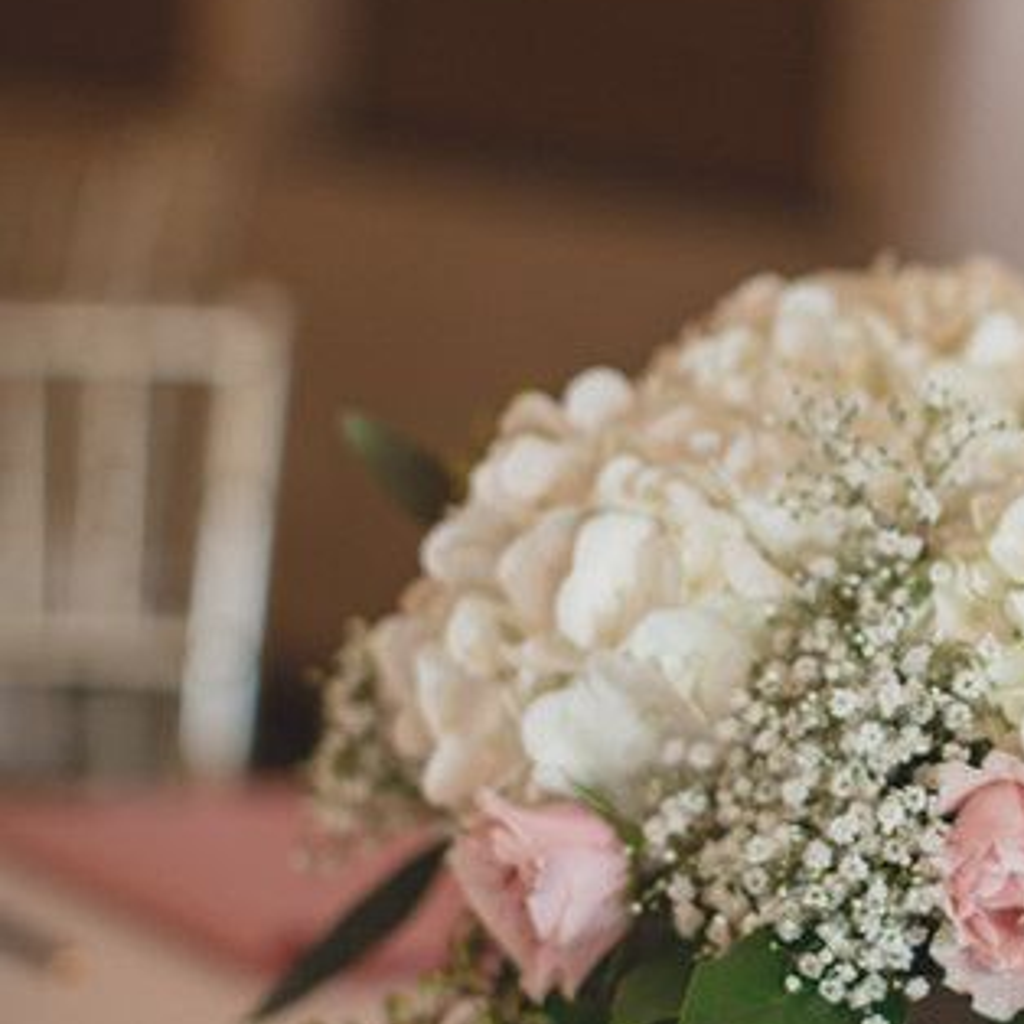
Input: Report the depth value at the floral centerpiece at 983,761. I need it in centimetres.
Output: I'd say 109.5 cm.
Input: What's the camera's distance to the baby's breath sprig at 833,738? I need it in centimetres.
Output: Depth: 107.9 cm.
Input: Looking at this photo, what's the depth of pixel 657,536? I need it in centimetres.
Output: That's 111.8 cm.
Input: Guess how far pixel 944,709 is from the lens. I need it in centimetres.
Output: I'd estimate 108.5 cm.
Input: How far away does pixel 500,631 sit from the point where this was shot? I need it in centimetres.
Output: It's roughly 114.4 cm from the lens.
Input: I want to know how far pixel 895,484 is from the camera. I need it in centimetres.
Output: About 112.8 cm from the camera.
